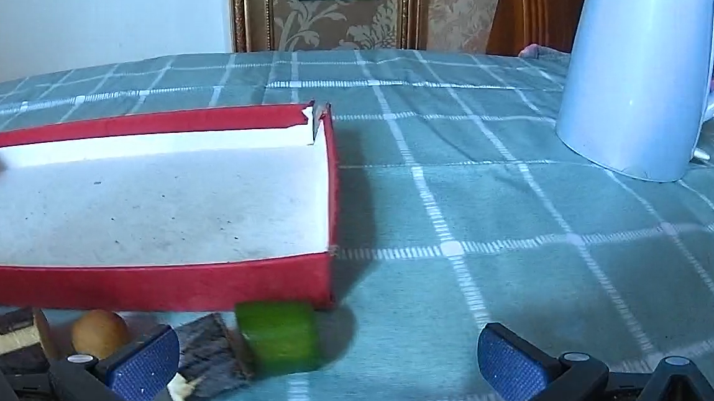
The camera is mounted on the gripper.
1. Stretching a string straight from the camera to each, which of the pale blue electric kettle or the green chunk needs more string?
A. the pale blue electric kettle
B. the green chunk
A. the pale blue electric kettle
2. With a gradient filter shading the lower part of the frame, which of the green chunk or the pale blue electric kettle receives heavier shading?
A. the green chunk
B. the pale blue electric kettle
A. the green chunk
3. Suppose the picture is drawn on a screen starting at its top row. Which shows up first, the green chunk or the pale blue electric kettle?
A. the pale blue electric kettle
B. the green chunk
A. the pale blue electric kettle
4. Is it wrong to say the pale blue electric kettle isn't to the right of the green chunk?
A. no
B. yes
B. yes
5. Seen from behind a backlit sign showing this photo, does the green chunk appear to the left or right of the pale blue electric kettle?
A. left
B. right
B. right
